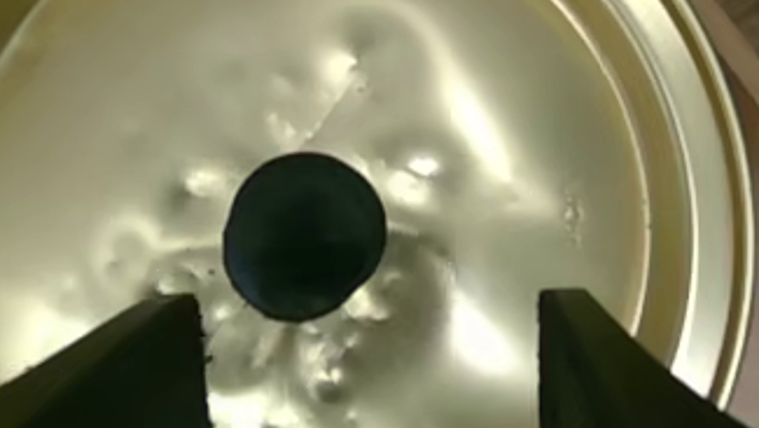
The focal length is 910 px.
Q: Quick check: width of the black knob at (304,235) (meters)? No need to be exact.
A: roughly 0.03 metres
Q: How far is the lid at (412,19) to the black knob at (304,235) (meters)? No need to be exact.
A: That's roughly 0.05 metres.
